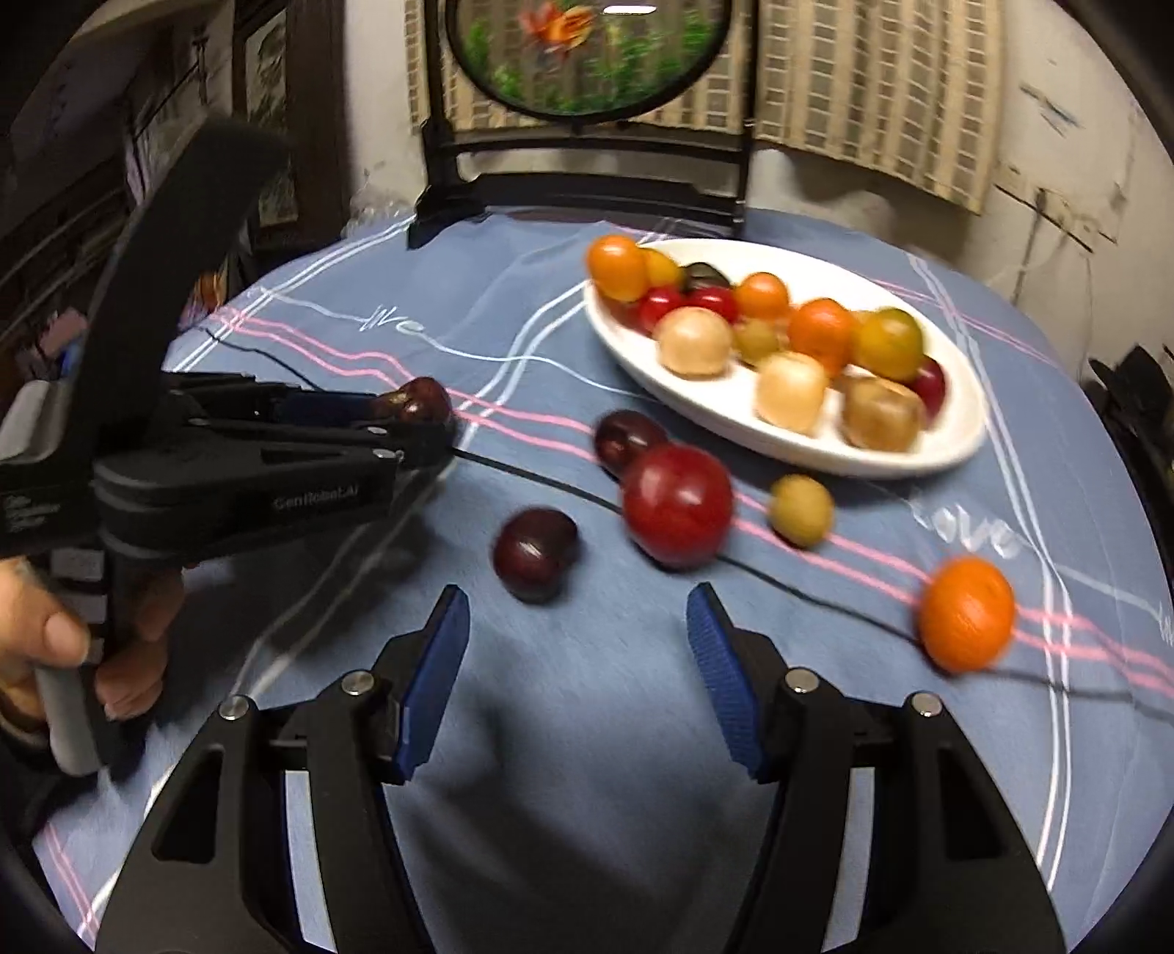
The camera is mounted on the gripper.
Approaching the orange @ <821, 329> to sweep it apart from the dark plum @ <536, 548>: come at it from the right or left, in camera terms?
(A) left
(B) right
A

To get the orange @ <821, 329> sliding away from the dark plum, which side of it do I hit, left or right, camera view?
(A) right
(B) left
B

